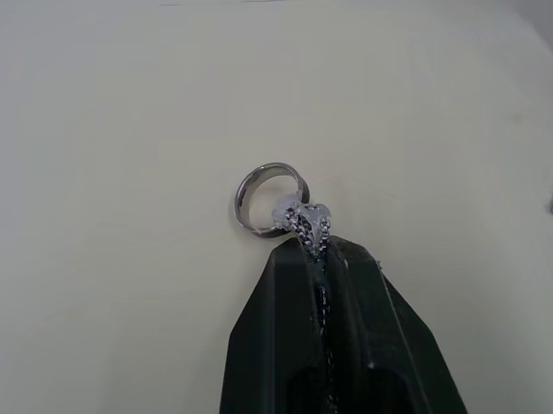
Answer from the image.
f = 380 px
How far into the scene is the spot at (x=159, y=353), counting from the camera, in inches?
3.7
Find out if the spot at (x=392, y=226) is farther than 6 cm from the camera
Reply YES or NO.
YES
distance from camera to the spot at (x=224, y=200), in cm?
12.1
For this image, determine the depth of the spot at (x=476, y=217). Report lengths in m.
0.115
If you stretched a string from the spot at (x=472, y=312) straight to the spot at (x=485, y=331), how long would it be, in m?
0.005
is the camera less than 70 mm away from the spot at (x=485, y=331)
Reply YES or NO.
NO
